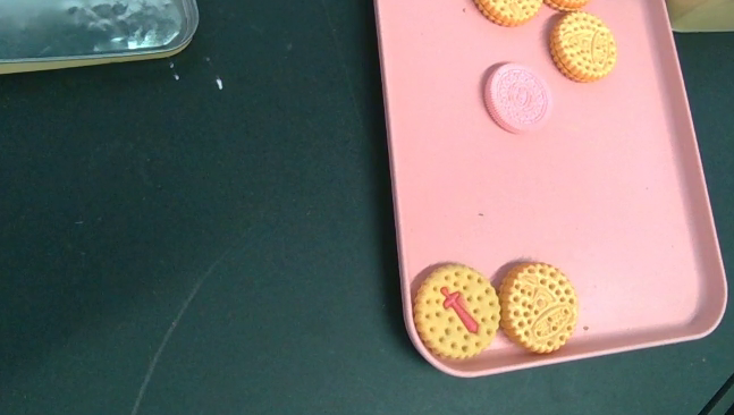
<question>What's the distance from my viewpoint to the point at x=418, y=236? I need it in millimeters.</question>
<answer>265 millimeters.</answer>
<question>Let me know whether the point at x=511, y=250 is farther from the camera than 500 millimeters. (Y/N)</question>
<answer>N.</answer>
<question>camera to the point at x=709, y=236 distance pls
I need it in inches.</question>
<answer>12.4 inches.</answer>
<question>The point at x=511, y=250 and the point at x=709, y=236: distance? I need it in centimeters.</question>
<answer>14.4 centimeters.</answer>
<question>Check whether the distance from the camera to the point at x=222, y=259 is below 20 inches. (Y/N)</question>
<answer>Y.</answer>
